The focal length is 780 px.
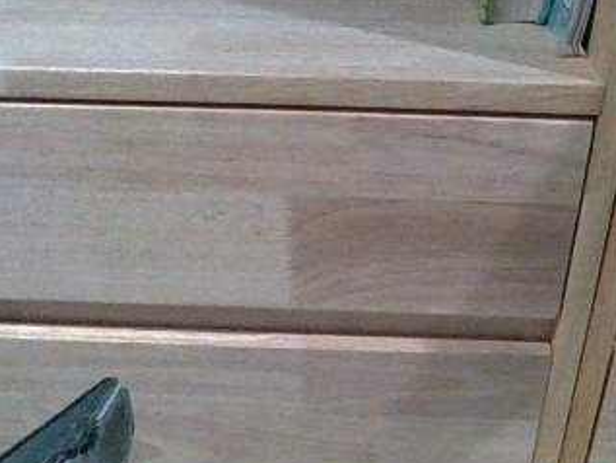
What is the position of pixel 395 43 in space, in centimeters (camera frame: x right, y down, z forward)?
(5.2, -10.9, 45.4)

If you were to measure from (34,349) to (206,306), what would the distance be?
0.12 metres

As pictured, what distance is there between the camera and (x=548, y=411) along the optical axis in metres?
0.51

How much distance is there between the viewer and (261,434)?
0.54m

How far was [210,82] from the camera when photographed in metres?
0.42

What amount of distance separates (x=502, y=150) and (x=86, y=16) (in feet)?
0.92

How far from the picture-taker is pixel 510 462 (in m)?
0.53

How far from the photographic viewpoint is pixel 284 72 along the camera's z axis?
0.41m

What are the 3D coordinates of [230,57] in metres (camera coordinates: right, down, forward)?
(-0.042, -0.096, 0.435)

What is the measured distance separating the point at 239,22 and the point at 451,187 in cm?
17.5

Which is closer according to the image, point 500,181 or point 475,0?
point 500,181

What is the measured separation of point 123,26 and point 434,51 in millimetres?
194

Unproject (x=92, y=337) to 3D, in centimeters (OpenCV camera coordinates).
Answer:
(-13.7, 6.8, 50.4)

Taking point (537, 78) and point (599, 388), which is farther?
point (599, 388)

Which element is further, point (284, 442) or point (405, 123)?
point (284, 442)

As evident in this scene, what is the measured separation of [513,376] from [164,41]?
300 mm

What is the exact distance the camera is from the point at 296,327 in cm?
49.5

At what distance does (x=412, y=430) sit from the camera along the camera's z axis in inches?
20.64

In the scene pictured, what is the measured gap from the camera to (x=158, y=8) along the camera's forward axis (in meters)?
0.52

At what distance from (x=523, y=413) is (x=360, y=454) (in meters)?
0.12

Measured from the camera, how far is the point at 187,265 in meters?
0.47
